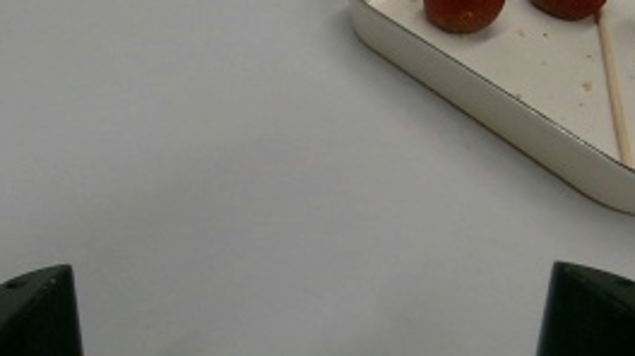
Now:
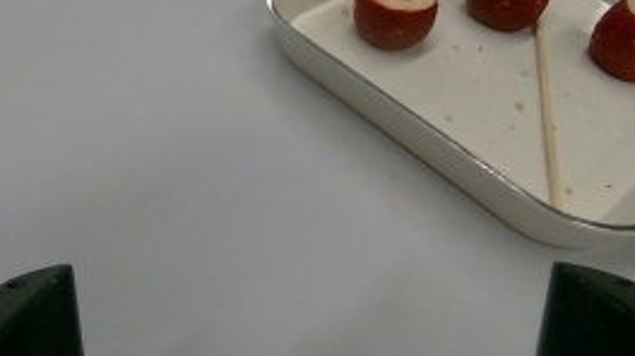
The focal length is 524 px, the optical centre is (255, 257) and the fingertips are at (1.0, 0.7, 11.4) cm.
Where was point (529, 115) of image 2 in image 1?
[597, 94]
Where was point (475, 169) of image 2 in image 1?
[553, 134]
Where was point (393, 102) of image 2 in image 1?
[469, 71]
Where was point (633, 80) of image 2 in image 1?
out of view
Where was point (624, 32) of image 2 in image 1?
out of view
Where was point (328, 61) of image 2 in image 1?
[404, 35]
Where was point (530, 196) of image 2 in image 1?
[611, 157]
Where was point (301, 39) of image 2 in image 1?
[378, 16]
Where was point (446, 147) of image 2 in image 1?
[523, 114]
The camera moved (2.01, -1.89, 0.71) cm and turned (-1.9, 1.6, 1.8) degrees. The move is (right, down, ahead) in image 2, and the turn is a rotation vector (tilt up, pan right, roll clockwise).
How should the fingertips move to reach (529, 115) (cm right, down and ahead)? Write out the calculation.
Match in image 1: (597, 94)
Lens distortion: small
Without the rotation = (597, 94) rotated by (1.9, -1.6, -1.8) degrees = (575, 67)
Disparity in y = 67 − 115 = -48 px
Pixels from centre = 67 − 257 = -190 px
Depth = (focal length × move down − pixels from centre × move ahead) / disparity = (524 × (-1.89) − (-190) × 0.71) / (-48) = (-990.36 − (-134.9)) / (-48) = -855.46 / (-48) = 17.8 cm
Right of the camera = (x − centre x) × depth / focal length = (529 − 255) × 17.8 / 524 = 9.3 cm
Down from the camera = (y − centre y) × depth / focal length = (115 − 257) × 17.8 / 524 = -4.8 cm
From the fingertips = (right, down, depth) − fingertips = (9.3, -4.8, 17.8) − (1.0, 0.7, 11.4) = (8.3, -5.5, 6.4) cm
Between the fingers? no
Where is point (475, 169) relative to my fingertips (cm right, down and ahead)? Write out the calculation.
Match in image 1: (553, 134)
Lens distortion: small
Without the rotation = (553, 134) rotated by (1.9, -1.6, -1.8) degrees = (532, 108)
Disparity in y = 108 − 169 = -61 px
Pixels from centre = 108 − 257 = -149 px
Depth = (focal length × move down − pixels from centre × move ahead) / disparity = (524 × (-1.89) − (-149) × 0.71) / (-61) = (-990.36 − (-105.79)) / (-61) = -884.57 / (-61) = 14.5 cm
Right of the camera = (x − centre x) × depth / focal length = (475 − 255) × 14.5 / 524 = 6.1 cm
Down from the camera = (y − centre y) × depth / focal length = (169 − 257) × 14.5 / 524 = -2.4 cm
From the fingertips = (right, down, depth) − fingertips = (6.1, -2.4, 14.5) − (1.0, 0.7, 11.4) = (5.1, -3.1, 3.1) cm
Between the fingers? no
